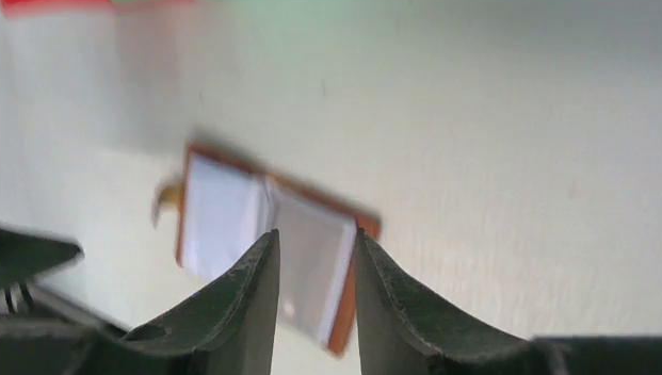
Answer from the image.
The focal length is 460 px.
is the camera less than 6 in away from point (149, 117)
No.
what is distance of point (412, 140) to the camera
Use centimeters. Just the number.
25.5
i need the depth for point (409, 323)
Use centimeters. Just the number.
7.8
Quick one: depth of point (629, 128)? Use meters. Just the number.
0.203
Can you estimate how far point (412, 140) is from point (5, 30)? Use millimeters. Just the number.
435
